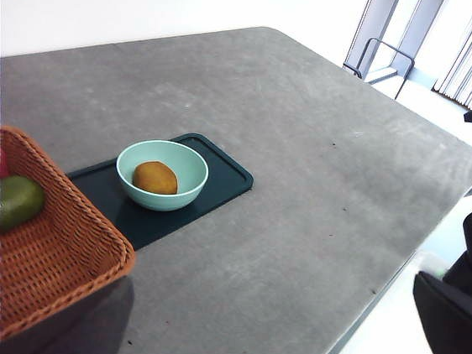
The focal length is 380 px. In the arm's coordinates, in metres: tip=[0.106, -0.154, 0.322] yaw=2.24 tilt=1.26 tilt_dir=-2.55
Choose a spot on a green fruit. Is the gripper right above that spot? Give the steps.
Green fruit: at (21, 194)
Spot straight below the gripper: below the image
Gap right in the image ≈ -0.241 m
Gap up in the image ≈ 0.257 m
Image right, in the arm's axes = (cos(yaw), sin(yaw)) = (cos(2.24), sin(2.24)) = (-0.620, 0.784)
Image up, in the arm's axes = (-sin(yaw), cos(yaw)) = (-0.784, -0.620)
Move = gap right * image right + gap up * image up = -0.241 * (-0.620, 0.784) + 0.257 * (-0.784, -0.620) = (-0.052, -0.348) m
Goal = tip + move = (0.106, -0.154) + (-0.052, -0.348) = (0.054, -0.502) m
Length of the move = sqrt((-0.052)^2 + (-0.348)^2) = 0.352 m
Lined up (within 0.02 m)? 0.352 >= 0.02, so no
